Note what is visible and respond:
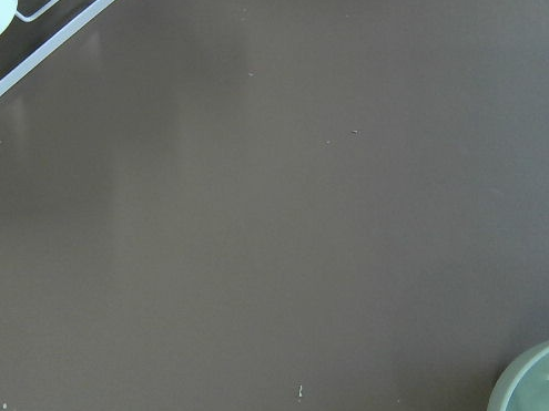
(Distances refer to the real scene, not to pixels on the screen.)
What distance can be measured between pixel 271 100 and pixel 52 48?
0.171 m

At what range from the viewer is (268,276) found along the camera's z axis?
37.7cm

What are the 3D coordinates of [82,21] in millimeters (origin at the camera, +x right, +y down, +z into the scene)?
(-148, -142, 386)

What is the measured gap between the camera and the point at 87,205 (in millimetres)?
375

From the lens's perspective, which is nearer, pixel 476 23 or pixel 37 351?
pixel 37 351

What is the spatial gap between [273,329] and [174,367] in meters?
0.075

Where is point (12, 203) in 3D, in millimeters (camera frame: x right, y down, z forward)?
(-193, -2, 373)

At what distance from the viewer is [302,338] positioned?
1.227ft

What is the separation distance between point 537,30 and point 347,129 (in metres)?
0.170

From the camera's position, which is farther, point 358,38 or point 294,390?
point 358,38

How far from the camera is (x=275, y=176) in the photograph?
38.5cm

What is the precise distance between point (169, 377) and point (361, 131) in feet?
0.746

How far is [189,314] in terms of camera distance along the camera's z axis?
14.62 inches

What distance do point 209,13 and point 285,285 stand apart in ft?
0.709

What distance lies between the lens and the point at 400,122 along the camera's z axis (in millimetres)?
394

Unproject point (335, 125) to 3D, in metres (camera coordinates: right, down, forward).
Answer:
(0.046, -0.060, 0.391)

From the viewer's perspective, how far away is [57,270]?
369 mm

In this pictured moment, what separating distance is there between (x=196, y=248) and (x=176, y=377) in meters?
0.091

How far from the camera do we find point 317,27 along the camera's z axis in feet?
1.306

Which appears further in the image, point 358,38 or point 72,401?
point 358,38

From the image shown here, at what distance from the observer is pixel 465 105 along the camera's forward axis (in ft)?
1.304
